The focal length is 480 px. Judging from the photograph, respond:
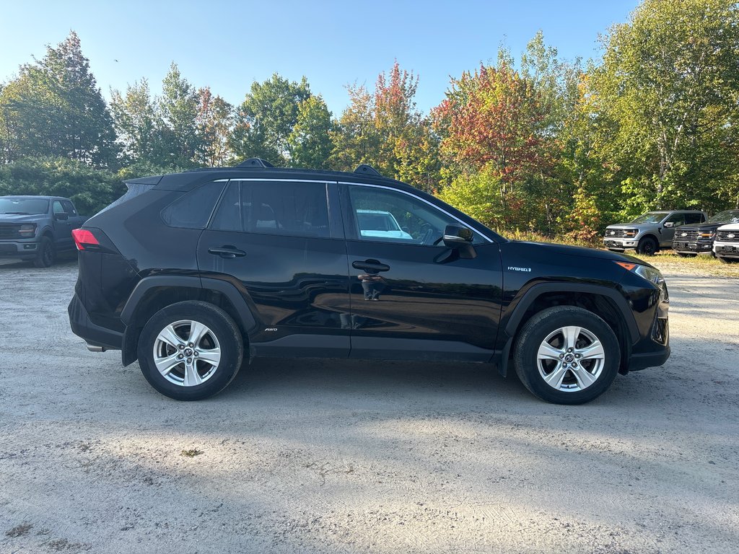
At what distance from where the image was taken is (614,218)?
2486 cm

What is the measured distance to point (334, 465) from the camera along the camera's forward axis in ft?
9.63

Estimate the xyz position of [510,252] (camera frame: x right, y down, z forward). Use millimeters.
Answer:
(1151, -197, 3945)

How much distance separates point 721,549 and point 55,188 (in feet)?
72.1

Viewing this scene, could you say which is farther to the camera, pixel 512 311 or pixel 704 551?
pixel 512 311

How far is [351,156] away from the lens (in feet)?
121

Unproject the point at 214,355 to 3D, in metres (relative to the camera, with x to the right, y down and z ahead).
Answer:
(-1.24, 0.63, 3.88)

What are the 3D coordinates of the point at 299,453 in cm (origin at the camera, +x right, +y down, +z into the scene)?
(-44, 112, 308)

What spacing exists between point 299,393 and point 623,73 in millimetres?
24116

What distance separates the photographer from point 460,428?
11.4ft

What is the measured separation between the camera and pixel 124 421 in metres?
3.53

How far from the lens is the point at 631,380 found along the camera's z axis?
4.62m

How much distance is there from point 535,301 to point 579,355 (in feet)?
1.77

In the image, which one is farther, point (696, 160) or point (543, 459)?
point (696, 160)

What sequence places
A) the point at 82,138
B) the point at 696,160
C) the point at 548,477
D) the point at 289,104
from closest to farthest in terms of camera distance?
the point at 548,477
the point at 696,160
the point at 82,138
the point at 289,104

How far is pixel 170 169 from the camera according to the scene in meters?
28.6

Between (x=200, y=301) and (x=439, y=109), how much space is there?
86.3 ft

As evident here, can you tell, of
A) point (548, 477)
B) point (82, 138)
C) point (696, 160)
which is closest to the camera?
point (548, 477)

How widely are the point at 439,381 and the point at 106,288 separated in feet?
9.82

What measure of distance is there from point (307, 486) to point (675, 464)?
7.43ft

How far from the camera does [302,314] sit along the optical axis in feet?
12.7

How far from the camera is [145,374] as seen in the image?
391 cm

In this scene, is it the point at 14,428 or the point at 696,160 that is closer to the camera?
the point at 14,428
